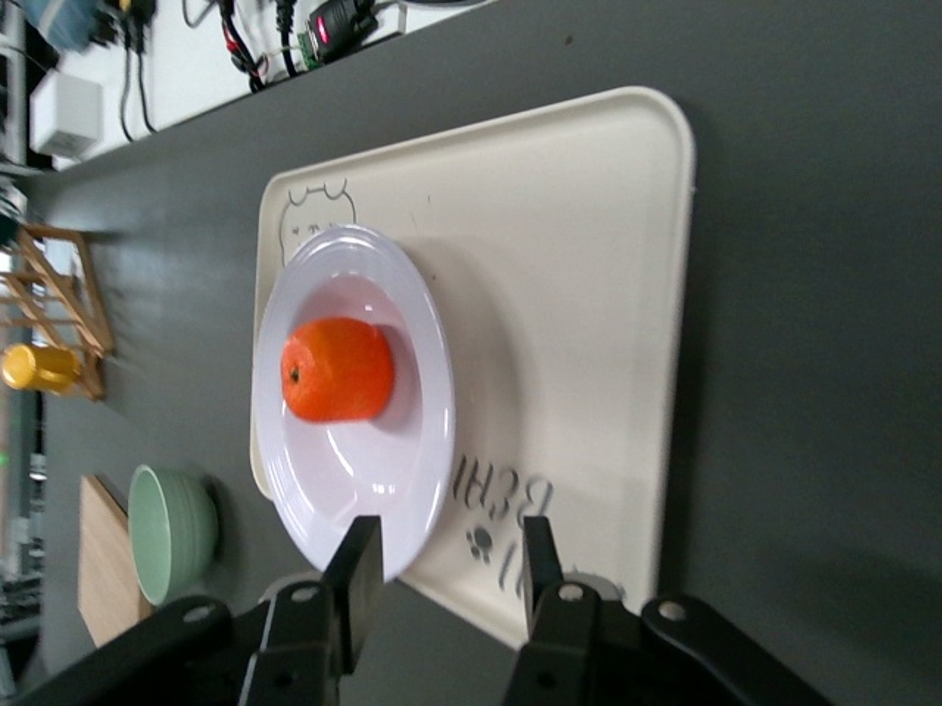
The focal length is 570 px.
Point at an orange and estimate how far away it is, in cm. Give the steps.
Position in the image: (334, 359)
Endpoints: (281, 369), (393, 369)
Size in pixels = 393 - 281 = 112 px
Actual size ≈ 6.6 cm
Distance from the camera = focal length · actual size / size in pixels = 570 · 6.6 / 112 = 33.6 cm
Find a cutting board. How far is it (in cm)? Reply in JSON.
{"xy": [112, 603], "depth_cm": 82.1}
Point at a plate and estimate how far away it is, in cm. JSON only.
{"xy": [384, 466], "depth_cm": 36.7}
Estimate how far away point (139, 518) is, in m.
0.607
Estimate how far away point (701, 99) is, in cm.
23.1
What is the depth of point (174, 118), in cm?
69.8
